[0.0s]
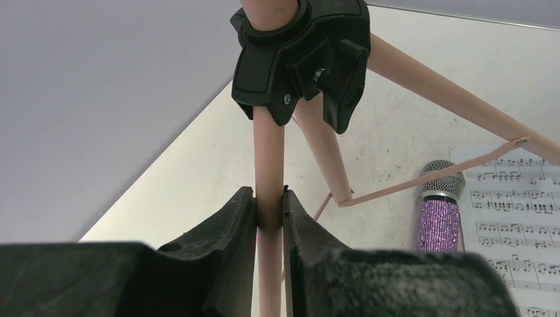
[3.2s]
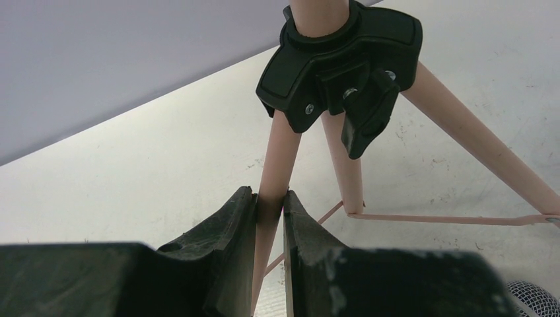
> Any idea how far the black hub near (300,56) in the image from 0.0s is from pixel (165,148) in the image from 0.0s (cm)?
51.7
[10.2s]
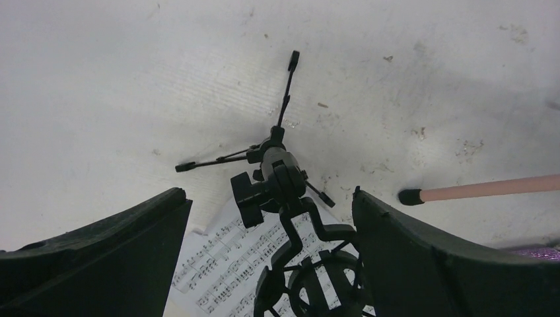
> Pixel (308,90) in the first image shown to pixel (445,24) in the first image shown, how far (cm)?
54.3
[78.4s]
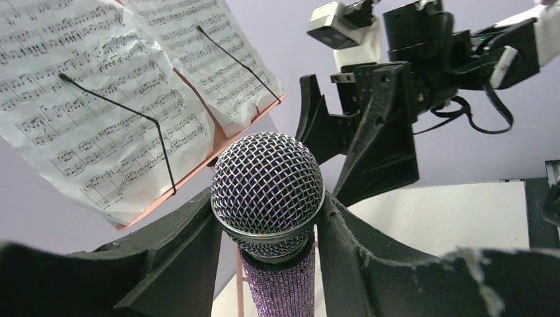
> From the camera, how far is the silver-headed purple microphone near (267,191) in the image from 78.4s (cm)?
10.4
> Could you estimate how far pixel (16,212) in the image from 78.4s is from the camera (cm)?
54.7
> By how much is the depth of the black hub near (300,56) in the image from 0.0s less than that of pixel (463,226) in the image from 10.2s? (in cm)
26.0
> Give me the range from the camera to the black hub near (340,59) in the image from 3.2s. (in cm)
9.3
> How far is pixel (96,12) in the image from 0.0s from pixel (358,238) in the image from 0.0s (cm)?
47.0
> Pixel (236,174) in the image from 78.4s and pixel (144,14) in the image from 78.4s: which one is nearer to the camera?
pixel (236,174) in the image from 78.4s
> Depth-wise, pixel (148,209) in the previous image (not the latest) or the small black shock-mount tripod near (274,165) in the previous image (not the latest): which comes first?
pixel (148,209) in the previous image (not the latest)
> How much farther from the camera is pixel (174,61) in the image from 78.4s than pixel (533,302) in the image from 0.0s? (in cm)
13.9
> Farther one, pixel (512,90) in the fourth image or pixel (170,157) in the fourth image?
pixel (512,90) in the fourth image
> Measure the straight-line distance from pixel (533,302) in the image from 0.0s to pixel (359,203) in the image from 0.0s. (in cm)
19.6
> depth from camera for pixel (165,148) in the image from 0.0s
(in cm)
56.7
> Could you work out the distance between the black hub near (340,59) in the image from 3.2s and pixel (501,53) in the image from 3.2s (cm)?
39.0
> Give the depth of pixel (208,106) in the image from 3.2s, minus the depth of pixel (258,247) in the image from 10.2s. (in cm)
11.8
